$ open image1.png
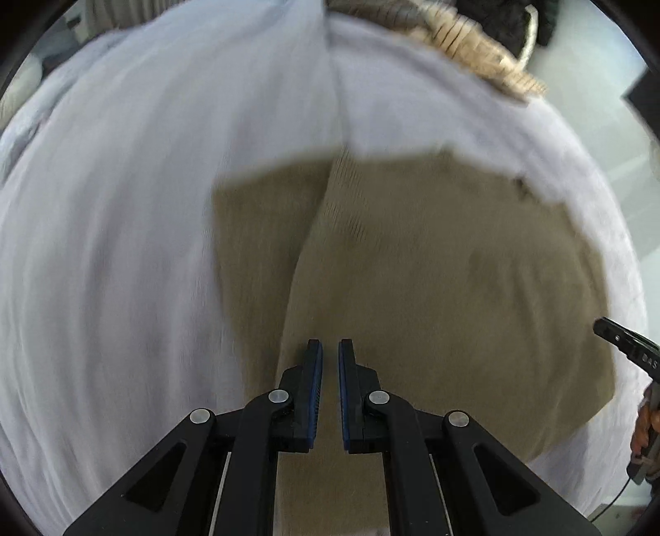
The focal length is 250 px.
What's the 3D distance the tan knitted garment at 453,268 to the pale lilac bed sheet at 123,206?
~29.7 cm
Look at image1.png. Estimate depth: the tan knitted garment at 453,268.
~19.3 cm
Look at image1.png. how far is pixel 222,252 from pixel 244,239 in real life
~1.8 cm
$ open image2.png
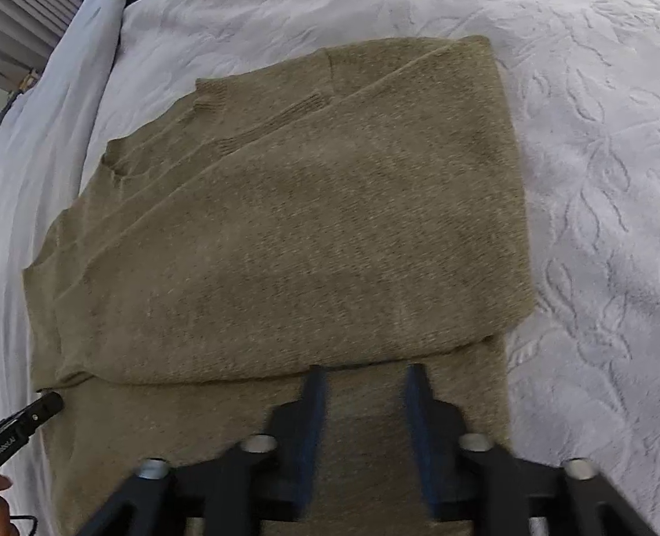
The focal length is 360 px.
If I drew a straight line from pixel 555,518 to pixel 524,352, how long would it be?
~7.5 cm
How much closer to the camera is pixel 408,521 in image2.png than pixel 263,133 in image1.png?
9.8 cm
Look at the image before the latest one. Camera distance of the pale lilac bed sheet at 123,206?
~16.6 cm
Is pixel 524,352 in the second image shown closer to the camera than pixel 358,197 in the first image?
yes
